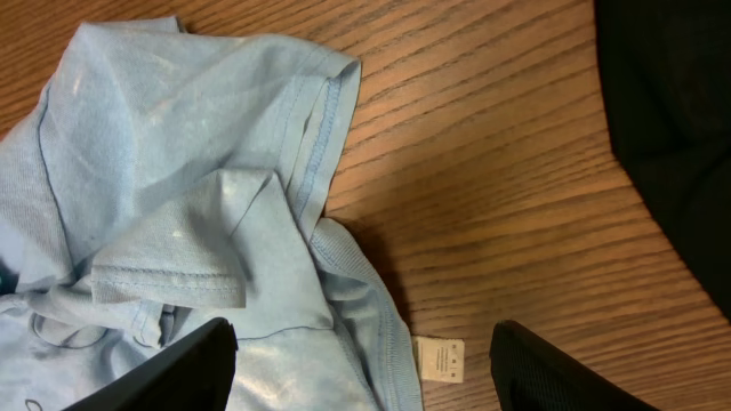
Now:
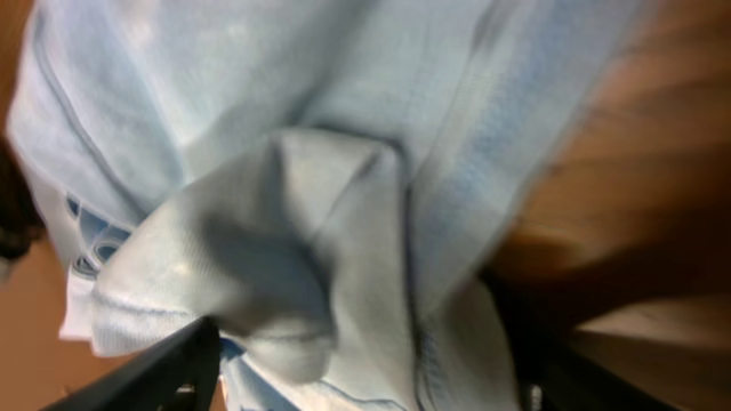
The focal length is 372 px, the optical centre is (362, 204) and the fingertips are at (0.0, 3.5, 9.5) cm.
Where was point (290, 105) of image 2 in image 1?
[221, 158]
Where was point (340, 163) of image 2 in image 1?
[255, 180]
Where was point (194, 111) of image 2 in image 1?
[171, 161]
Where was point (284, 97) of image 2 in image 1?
[219, 154]
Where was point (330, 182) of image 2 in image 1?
[250, 189]
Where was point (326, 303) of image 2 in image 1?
[244, 263]
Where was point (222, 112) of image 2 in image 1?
[188, 161]
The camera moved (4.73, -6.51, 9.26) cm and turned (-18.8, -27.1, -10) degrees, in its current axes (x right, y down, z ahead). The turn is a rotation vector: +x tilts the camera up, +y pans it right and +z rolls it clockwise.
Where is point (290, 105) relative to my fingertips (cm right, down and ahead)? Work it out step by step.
In image 1: (221, 158)
Lens distortion: small
With the camera's turn undone = (221, 158) rotated by (18.8, 27.1, 10) degrees = (421, 19)
Disparity in x = 421 - 290 = 131 px
Pixels from centre = 421 - 362 = 59 px
Depth = (focal length * move right - pixels from centre * move ahead) / disparity = (372 * 4.73 - 59 * 9.26) / 131 = (1759.56 - 546.34) / 131 = 1213.22 / 131 = 9.3 cm
Right of the camera = (x - centre x) * depth / focal length = (290 - 362) * 9.3 / 372 = -1.8 cm
Down from the camera = (y - centre y) * depth / focal length = (105 - 204) * 9.3 / 372 = -2.5 cm
From the fingertips = (right, down, depth) - fingertips = (-1.8, -2.5, 9.3) - (0.0, 3.5, 9.5) = (-1.8, -6.0, -0.2) cm
Is that point where the fingertips would close? no
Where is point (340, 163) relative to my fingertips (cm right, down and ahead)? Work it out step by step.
In image 1: (255, 180)
Lens distortion: small
With the camera's turn undone = (255, 180) rotated by (18.8, 27.1, 10) degrees = (452, 46)
Disparity in y = 46 - 163 = -117 px
Pixels from centre = 46 - 204 = -158 px
Depth = (focal length * move down - pixels from centre * move ahead) / disparity = (372 * (-6.51) - (-158) * 9.26) / (-117) = (-2421.72 - (-1463.08)) / (-117) = -958.64 / (-117) = 8.2 cm
Right of the camera = (x - centre x) * depth / focal length = (340 - 362) * 8.2 / 372 = -0.5 cm
Down from the camera = (y - centre y) * depth / focal length = (163 - 204) * 8.2 / 372 = -0.9 cm
From the fingertips = (right, down, depth) - fingertips = (-0.5, -0.9, 8.2) - (0.0, 3.5, 9.5) = (-0.5, -4.4, -1.3) cm
Is that point where the fingertips would close? no
